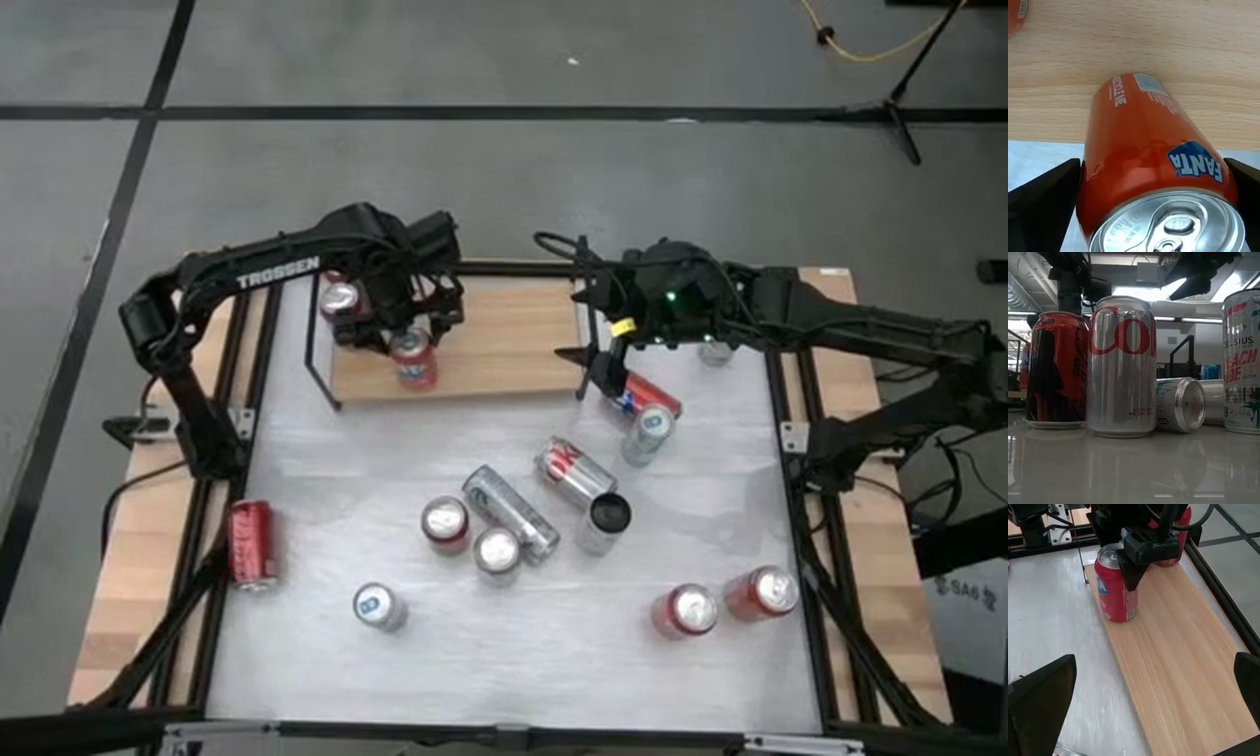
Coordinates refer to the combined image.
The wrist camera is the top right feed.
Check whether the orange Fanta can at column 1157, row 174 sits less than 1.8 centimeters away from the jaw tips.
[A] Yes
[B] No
B

